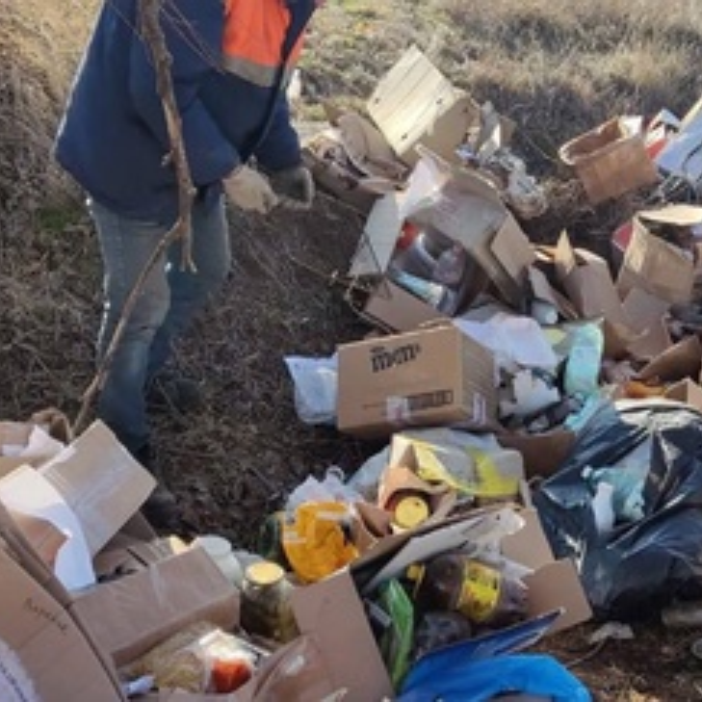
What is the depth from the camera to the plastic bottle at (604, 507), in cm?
351.5
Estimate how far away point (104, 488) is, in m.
2.64
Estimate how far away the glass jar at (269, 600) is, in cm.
259.2
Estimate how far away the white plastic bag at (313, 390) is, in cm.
408.6
